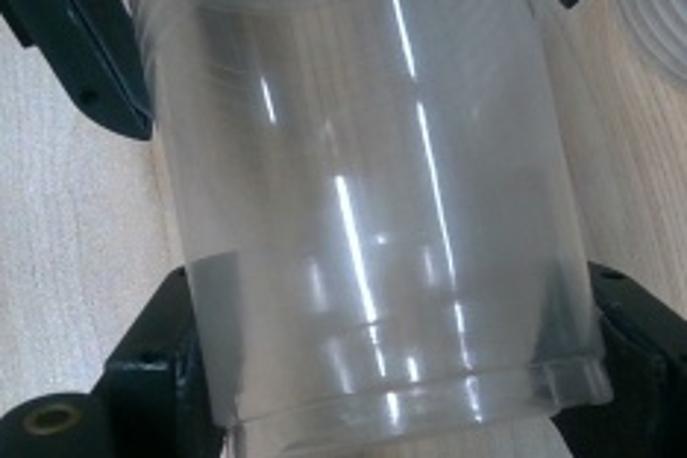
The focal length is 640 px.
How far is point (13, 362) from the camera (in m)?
0.156
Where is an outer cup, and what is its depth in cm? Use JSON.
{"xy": [347, 77], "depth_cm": 7.5}
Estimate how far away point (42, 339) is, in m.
0.158
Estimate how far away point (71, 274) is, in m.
0.160
